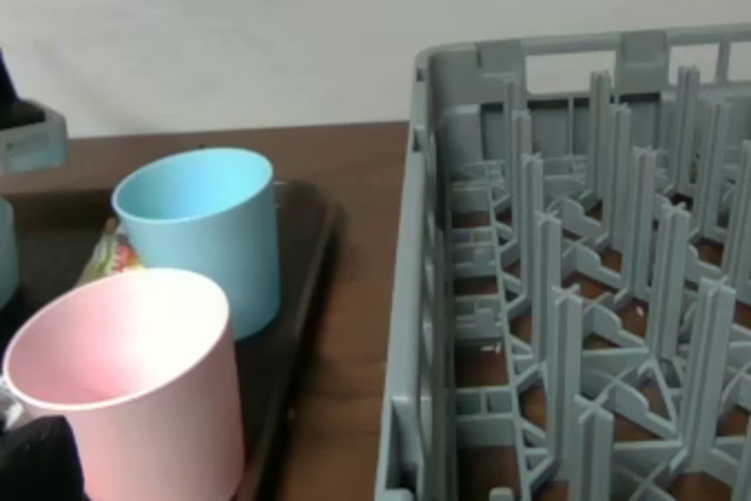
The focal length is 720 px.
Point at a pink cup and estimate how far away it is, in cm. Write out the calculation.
Pixel: (118, 362)
Edge pixels: (81, 289), (230, 498)
Apparent size = √((230 - 81)² + (498 - 289)²) = 257 px
True size ≈ 10.0 cm
Distance from the camera = focal length × true size / apparent size = 720 × 10.0 / 257 = 28.0 cm
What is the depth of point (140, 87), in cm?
62.0
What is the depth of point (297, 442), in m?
0.319
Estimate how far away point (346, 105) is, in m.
0.622
